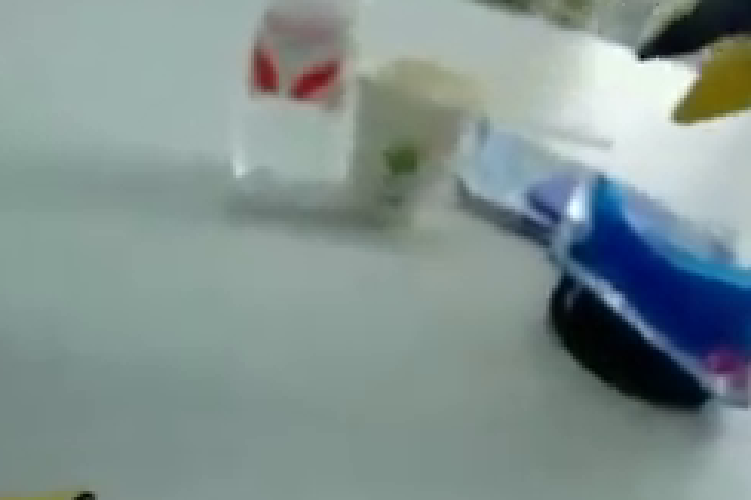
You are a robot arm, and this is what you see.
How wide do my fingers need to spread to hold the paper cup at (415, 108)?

2.3 inches

